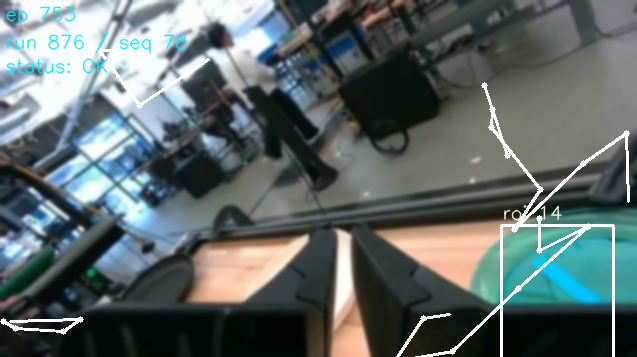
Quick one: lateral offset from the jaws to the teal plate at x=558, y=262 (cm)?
right by 17.8cm
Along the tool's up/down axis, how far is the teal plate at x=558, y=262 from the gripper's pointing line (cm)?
down by 9.2cm
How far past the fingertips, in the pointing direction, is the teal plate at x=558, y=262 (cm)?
11.6cm
